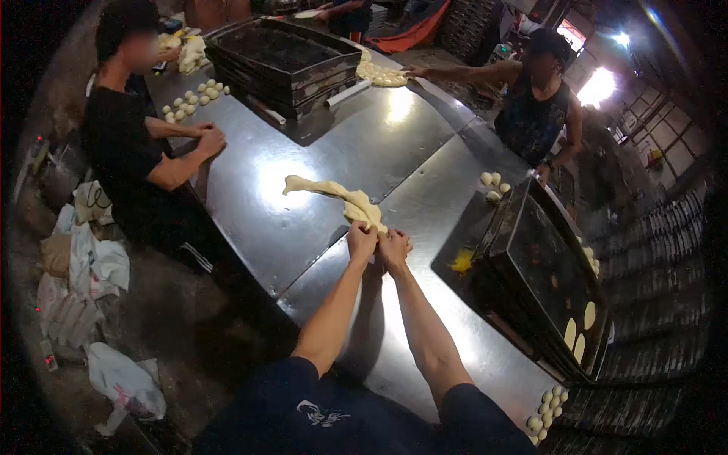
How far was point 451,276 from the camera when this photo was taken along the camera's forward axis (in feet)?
2.178

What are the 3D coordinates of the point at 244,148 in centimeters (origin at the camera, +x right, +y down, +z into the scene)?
(-42.7, -29.8, 70.5)

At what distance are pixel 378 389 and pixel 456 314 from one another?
1.018 feet

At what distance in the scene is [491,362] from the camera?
58.8 centimetres

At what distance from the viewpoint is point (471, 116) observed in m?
0.972

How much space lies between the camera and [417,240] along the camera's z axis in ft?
2.228

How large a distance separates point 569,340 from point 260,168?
1.279m

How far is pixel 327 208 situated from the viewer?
2.199 feet

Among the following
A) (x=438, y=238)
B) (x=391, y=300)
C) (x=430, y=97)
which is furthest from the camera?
(x=430, y=97)

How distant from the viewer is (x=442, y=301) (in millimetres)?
635

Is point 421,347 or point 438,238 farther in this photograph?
point 438,238

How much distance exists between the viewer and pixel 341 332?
1.333 feet

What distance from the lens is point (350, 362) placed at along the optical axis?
549 mm

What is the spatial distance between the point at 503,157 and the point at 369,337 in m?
0.916

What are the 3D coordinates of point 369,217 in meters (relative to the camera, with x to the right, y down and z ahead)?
(0.013, -0.044, 0.661)

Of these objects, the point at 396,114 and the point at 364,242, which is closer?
the point at 364,242

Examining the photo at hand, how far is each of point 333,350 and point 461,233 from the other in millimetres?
541

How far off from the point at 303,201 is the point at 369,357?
47.1 cm

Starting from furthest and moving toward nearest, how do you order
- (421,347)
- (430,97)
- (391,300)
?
(430,97) → (391,300) → (421,347)

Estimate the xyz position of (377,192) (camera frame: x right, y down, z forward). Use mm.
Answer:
(39, -126, 722)

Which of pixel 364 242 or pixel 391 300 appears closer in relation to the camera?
pixel 364 242

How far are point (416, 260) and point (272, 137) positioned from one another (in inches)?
25.46

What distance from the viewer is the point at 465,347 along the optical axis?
601 millimetres
